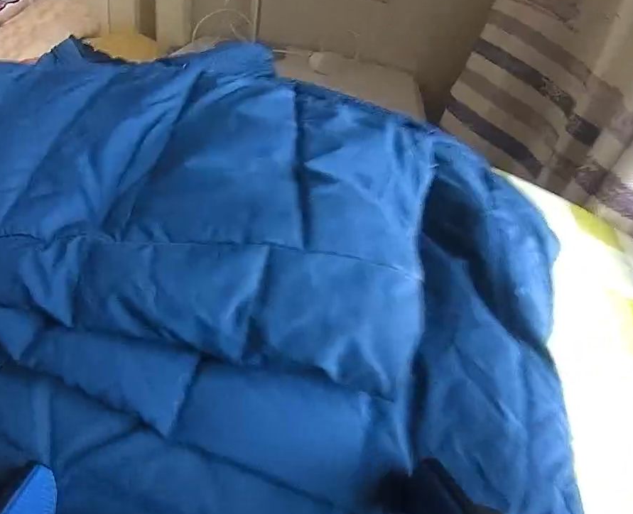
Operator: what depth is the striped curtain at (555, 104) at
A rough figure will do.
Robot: about 58 cm
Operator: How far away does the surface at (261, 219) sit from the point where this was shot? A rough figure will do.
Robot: about 13 cm
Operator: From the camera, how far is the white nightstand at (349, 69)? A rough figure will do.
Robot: about 87 cm
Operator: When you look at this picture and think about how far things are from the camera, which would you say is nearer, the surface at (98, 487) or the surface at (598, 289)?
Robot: the surface at (98, 487)
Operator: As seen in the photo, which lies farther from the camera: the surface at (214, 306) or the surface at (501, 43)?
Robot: the surface at (501, 43)
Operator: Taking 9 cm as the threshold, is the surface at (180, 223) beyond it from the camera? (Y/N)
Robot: Y
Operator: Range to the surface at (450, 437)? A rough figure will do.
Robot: about 12 cm
